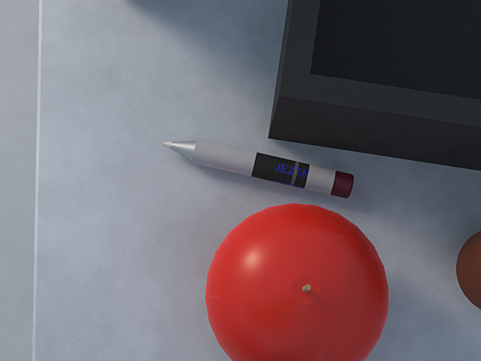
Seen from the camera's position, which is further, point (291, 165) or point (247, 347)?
point (291, 165)

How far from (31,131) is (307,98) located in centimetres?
77.0

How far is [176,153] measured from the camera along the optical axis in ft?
1.419

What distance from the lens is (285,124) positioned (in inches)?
15.93

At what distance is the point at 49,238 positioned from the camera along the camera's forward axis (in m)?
0.422

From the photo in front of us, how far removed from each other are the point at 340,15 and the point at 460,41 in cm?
6.4

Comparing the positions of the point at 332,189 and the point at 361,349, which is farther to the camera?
the point at 332,189

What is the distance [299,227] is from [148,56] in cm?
13.9

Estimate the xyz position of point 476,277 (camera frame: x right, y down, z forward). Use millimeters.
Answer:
(109, 45, 395)

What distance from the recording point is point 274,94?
435mm

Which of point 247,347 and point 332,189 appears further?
point 332,189

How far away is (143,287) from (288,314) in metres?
0.100

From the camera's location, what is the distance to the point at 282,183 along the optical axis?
424 mm

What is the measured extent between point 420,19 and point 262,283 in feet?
0.597

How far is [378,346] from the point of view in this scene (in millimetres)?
417

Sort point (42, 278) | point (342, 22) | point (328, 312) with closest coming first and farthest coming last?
point (328, 312)
point (42, 278)
point (342, 22)

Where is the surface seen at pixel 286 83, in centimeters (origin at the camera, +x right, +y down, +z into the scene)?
(2.0, -4.1, 36.3)

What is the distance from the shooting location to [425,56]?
44.3 centimetres

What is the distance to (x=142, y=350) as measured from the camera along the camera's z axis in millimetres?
413

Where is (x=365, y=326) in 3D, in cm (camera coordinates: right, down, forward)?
(5.2, 6.0, 35.5)

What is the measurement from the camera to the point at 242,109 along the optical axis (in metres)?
0.438

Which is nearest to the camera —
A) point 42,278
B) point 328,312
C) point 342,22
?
point 328,312

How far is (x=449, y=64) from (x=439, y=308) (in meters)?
0.126
